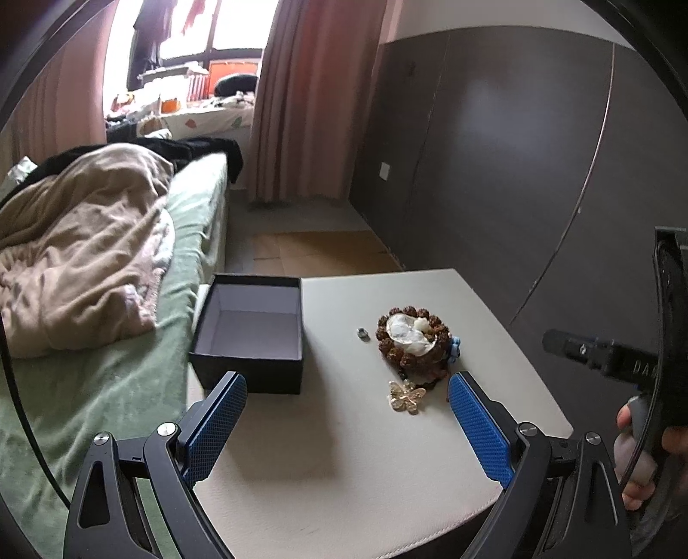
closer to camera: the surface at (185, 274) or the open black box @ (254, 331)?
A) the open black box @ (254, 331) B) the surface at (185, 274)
A
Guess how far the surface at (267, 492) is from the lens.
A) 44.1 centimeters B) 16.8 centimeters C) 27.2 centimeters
B
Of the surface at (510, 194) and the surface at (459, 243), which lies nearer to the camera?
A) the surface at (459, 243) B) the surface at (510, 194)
B
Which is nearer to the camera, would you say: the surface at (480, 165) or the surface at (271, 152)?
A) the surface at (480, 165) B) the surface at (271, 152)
A
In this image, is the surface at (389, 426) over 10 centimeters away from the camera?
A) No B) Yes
B
